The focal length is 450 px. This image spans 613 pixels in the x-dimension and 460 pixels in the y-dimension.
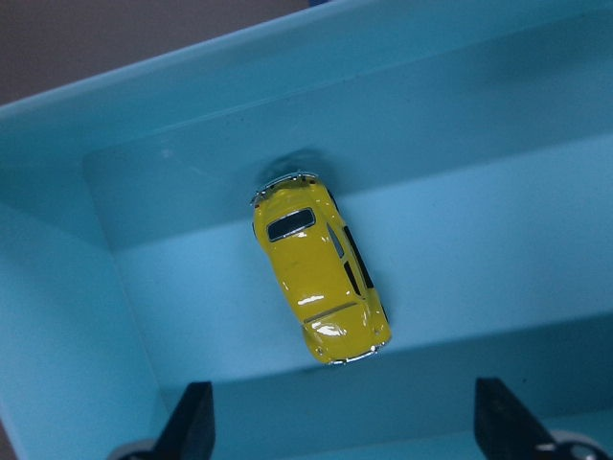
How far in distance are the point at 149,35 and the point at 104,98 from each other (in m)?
0.103

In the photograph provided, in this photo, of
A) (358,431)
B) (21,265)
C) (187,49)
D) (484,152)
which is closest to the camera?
(187,49)

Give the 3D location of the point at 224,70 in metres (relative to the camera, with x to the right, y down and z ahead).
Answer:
(-0.032, -0.061, 0.169)

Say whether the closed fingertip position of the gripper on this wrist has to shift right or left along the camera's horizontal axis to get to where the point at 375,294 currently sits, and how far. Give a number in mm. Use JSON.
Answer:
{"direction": "right", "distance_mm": 25}

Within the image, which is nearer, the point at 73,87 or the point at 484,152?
the point at 73,87

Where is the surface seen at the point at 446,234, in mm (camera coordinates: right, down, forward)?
(76, 2, 247)

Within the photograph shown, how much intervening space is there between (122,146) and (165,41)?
0.211 feet

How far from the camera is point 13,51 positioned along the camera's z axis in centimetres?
26.2

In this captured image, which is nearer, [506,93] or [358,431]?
[506,93]

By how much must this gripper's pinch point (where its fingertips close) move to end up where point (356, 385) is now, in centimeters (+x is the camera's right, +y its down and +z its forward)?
(1.8, 3.7, 11.2)

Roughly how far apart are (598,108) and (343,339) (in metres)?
0.175

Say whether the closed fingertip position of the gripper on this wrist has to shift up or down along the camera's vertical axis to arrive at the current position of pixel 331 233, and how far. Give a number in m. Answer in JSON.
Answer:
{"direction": "up", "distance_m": 0.056}

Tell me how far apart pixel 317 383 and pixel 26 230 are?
18.2cm

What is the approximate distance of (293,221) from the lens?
22.2 cm

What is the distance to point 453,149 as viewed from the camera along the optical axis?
0.237m

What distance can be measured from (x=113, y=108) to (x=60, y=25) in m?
0.115

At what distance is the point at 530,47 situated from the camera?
0.221 m

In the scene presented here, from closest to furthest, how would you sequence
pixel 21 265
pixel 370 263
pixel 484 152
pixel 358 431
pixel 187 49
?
pixel 187 49 → pixel 21 265 → pixel 484 152 → pixel 370 263 → pixel 358 431

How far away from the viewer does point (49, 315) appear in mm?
222

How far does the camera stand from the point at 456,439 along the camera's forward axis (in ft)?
0.878

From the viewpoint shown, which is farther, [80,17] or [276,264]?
[80,17]

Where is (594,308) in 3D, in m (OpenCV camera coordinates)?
(0.158, 0.043, 0.245)

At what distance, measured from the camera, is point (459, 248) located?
9.74 inches

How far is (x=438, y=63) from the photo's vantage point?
0.749 ft

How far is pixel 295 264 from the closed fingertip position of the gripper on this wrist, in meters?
0.078

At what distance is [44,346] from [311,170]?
16.1 cm

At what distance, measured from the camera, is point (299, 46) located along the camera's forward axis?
0.161 meters
